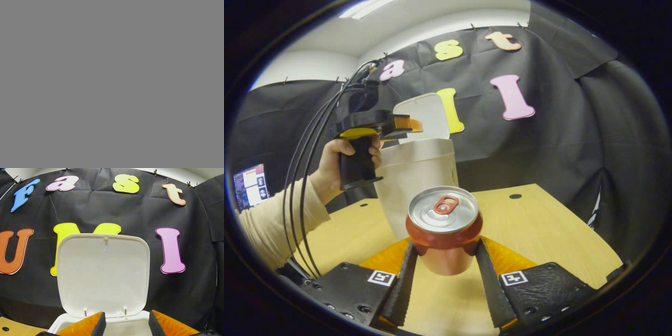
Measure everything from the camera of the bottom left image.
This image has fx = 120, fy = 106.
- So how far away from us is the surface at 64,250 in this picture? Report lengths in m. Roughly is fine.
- 0.19 metres
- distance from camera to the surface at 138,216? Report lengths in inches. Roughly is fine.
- 23 inches
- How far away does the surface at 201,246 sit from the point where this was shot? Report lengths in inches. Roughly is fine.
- 21 inches
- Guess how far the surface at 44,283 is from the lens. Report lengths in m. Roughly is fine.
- 0.41 metres
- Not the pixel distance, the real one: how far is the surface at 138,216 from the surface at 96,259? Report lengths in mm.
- 475 millimetres
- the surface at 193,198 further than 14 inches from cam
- yes
